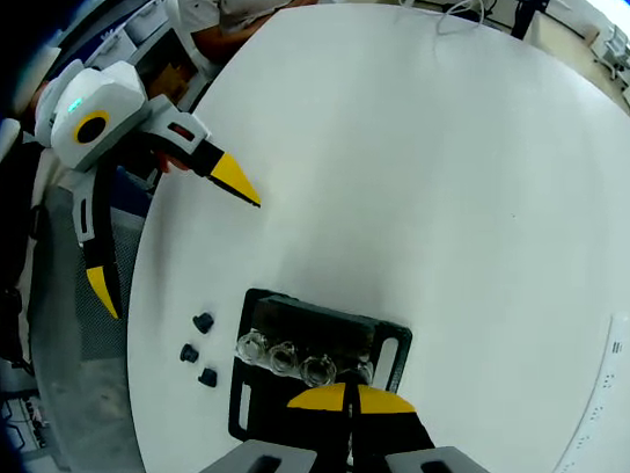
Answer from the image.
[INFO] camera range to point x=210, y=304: 20.9 centimeters
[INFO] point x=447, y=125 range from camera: 19.8 centimeters
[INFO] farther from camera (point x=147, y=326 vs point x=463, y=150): Point x=147, y=326
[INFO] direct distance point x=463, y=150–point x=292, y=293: 20.1 centimeters
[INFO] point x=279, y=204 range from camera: 21.5 centimeters
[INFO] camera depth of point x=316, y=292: 18.8 centimeters
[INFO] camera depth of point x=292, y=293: 19.3 centimeters
